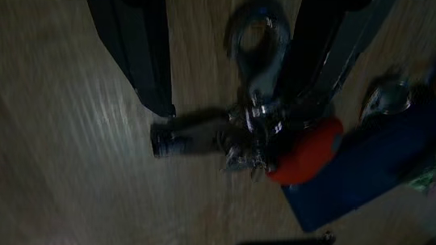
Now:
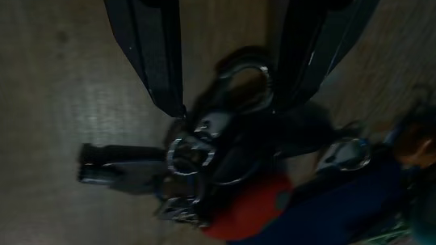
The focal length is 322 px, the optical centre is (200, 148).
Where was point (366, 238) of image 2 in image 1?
[411, 179]
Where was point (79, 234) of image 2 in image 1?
[159, 203]
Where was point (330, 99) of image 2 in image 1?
[372, 46]
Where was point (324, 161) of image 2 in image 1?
[369, 107]
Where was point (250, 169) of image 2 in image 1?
[309, 120]
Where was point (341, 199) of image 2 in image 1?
[387, 142]
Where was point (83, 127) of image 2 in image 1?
hidden
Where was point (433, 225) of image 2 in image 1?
out of view
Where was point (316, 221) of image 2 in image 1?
[364, 167]
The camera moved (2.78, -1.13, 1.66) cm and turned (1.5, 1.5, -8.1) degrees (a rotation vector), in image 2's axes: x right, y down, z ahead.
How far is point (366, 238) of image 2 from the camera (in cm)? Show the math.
Same point in image 1: (411, 179)
Lens distortion: small
Corrected for the turn = (411, 179) rotated by (-1.5, -1.5, 8.1) degrees = (393, 215)
Shift in x = 393 - 366 = 27 px
Pixels from centre = 393 - 200 = 193 px
Depth = (focal length × move right - pixels from centre × move ahead) / shift = (322 × 2.78 - 193 × 1.66) / 27 = (895.16 - 320.38) / 27 = 574.78 / 27 = 21.3 cm
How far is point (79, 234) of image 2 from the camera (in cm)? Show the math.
Same point in image 1: (159, 203)
Lens distortion: small
Corrected for the turn = (159, 203) rotated by (-1.5, -1.5, 8.1) degrees = (142, 205)
Shift in x = 142 - 79 = 63 px
Pixels from centre = 142 - 200 = -58 px
Depth = (focal length × move right - pixels from centre × move ahead) / shift = (322 × 2.78 - (-58) × 1.66) / 63 = (895.16 - (-96.28)) / 63 = 991.44 / 63 = 15.7 cm
